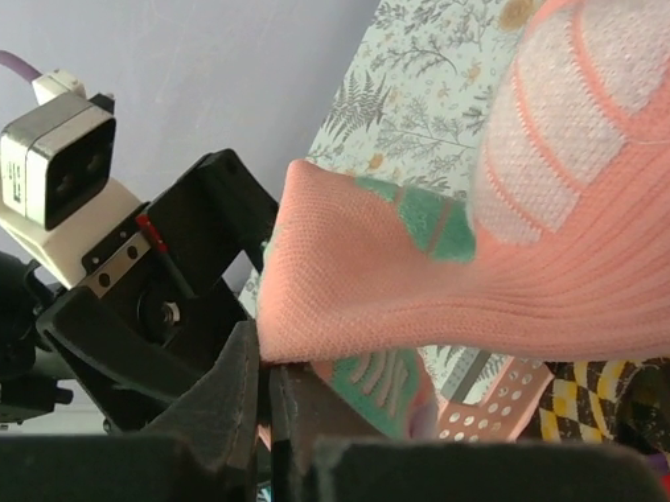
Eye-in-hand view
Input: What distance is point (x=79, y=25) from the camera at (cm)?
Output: Point (x=79, y=25) sits about 65.7 cm away.
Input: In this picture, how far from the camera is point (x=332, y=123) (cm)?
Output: Point (x=332, y=123) sits about 78.9 cm away.
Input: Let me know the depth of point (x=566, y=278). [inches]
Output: Somewhere near 5.2 in.
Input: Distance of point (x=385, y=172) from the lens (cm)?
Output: Estimated at 67.4 cm.
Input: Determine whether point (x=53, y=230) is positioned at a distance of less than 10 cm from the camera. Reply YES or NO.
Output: NO
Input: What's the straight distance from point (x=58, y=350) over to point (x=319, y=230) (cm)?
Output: 11.5 cm
